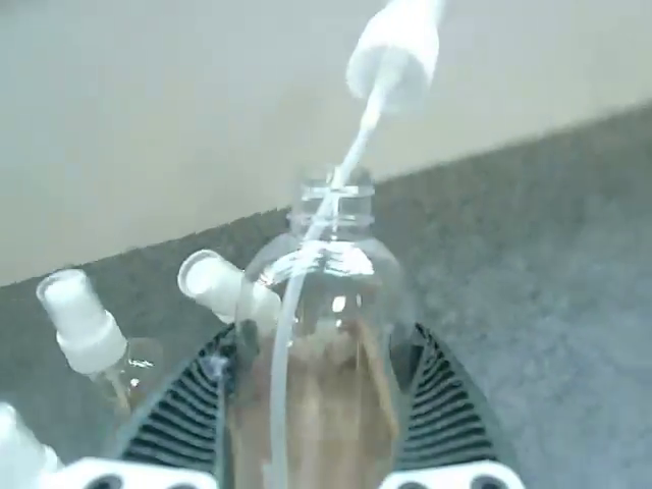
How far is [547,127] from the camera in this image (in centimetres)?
36.7

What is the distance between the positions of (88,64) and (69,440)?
24.9 centimetres

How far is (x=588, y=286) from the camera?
27.7cm

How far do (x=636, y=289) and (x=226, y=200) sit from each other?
0.301 meters

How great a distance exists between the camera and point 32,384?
0.349m

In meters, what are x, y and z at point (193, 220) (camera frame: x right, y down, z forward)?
(-0.127, -0.021, 0.402)

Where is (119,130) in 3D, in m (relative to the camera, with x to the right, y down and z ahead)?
(-0.160, -0.083, 0.337)

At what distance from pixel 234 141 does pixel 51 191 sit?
6.13 inches

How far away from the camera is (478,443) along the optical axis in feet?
0.266

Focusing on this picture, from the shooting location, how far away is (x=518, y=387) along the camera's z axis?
0.821 ft

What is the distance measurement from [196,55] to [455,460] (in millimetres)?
299

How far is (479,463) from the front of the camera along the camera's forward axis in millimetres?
78

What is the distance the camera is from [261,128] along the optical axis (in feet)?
1.135

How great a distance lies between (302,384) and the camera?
3.84 inches

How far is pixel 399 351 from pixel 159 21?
276 millimetres

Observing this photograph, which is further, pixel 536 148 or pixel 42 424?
pixel 536 148

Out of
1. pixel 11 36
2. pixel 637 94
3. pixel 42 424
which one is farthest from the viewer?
pixel 637 94

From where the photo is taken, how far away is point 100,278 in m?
0.412

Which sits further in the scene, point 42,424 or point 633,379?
point 42,424

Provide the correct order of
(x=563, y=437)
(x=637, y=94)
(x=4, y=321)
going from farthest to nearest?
1. (x=4, y=321)
2. (x=637, y=94)
3. (x=563, y=437)

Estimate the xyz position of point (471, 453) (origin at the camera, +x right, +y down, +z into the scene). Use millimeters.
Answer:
(23, 36, 80)

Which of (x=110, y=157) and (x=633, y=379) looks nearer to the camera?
(x=633, y=379)
